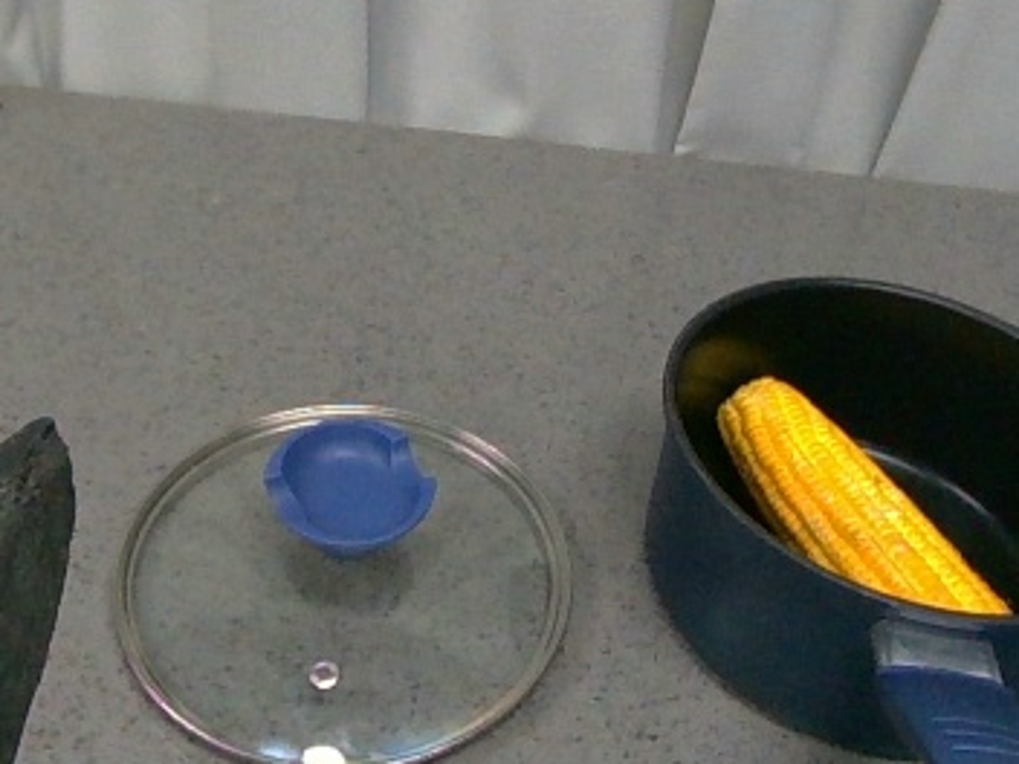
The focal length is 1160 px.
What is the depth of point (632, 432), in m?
0.516
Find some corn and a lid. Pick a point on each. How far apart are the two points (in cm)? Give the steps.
Corn: pixel (817, 481), depth ≈ 41.4 cm
Lid: pixel (328, 661), depth ≈ 40.4 cm
Gap across the image ≈ 18.5 cm
Depth gap = 41.4 − 40.4 = 1.0 cm
Distance = √(gap across the image² + depth gap²) = √(18.5² + 1.0²) = 18.5 cm
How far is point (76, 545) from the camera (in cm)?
44.4
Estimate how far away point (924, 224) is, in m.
0.680
